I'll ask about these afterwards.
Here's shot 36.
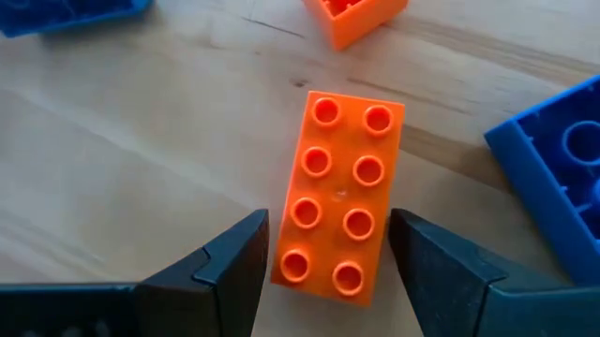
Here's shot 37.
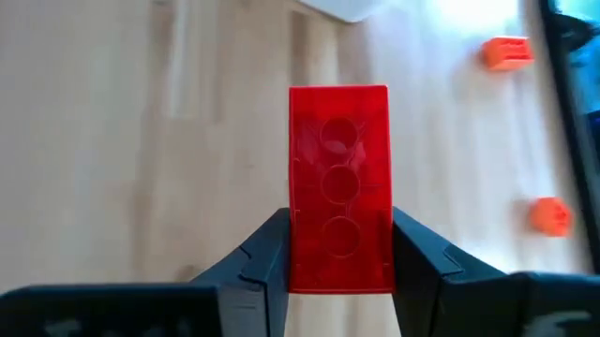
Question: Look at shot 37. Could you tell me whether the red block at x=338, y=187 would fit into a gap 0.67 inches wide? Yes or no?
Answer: No.

